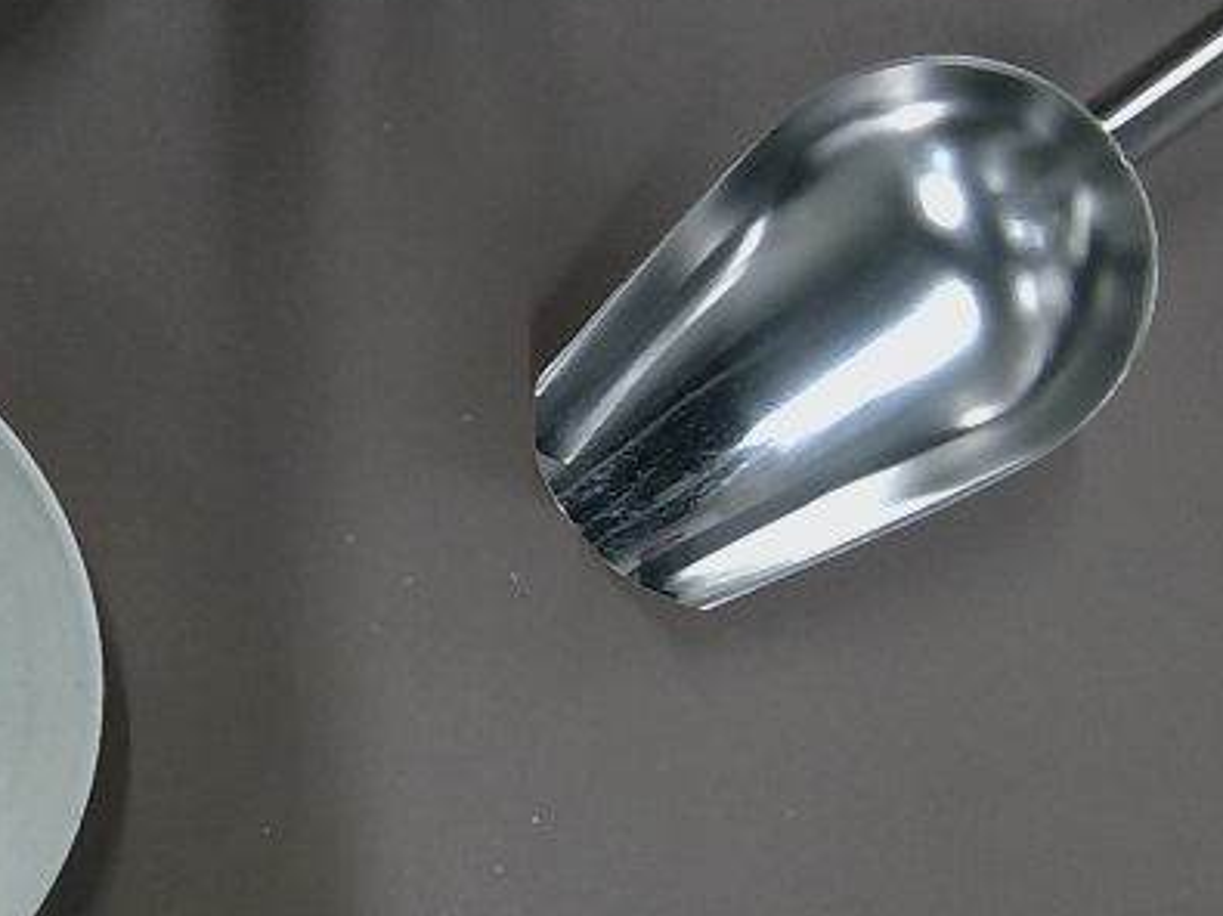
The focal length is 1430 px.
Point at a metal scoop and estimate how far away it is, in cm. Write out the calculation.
Location: (893, 311)
Edges: (911, 60), (1089, 417)
Size in pixels = √((1089 - 911)² + (417 - 60)²) = 399 px
True size ≈ 9.2 cm
Depth = focal length · true size / size in pixels = 1430 · 9.2 / 399 = 33.0 cm
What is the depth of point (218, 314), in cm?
36.6
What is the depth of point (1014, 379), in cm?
33.4
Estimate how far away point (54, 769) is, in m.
0.37
